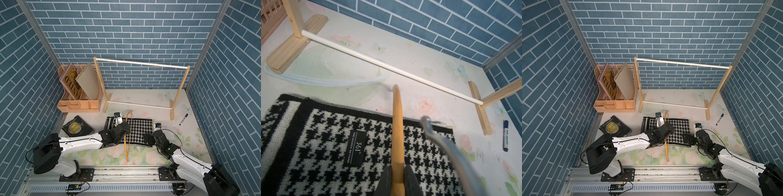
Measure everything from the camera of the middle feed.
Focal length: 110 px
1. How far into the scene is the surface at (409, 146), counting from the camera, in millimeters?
The surface at (409, 146) sits about 230 millimeters away.
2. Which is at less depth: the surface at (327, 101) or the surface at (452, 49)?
That's the surface at (327, 101).
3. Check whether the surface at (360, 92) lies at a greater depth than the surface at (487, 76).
nope
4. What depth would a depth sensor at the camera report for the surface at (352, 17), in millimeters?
The camera is 441 millimeters from the surface at (352, 17).
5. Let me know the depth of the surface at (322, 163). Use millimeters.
Its depth is about 166 millimeters.
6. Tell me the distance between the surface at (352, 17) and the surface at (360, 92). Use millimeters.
Somewhere around 327 millimeters.
